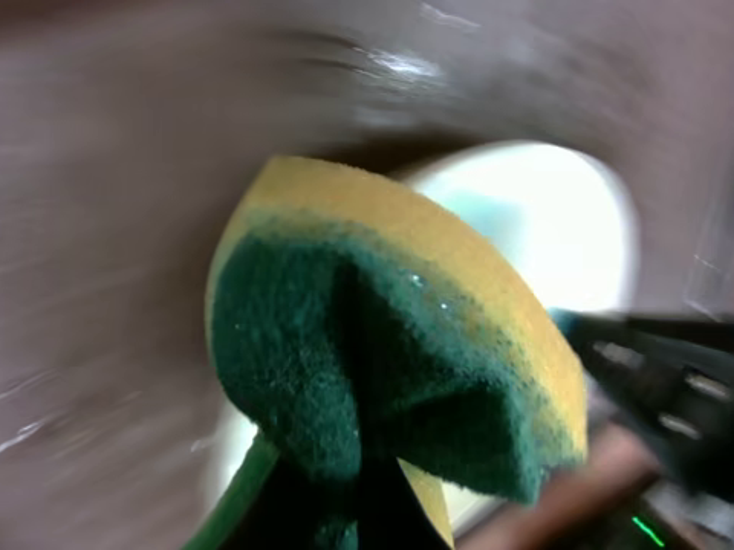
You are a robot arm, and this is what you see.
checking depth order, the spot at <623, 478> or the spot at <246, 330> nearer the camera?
Of the spot at <623, 478> and the spot at <246, 330>, the shallower in depth is the spot at <246, 330>.
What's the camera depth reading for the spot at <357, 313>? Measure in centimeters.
Relative to the camera, the spot at <357, 313> sits at a depth of 7.0 cm.
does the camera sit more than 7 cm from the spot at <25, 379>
yes
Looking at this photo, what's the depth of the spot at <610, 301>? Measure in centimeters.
The spot at <610, 301> appears at a camera distance of 25.5 cm.
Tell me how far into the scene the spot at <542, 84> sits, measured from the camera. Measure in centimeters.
As far as I can tell, the spot at <542, 84> is 16.9 cm from the camera.
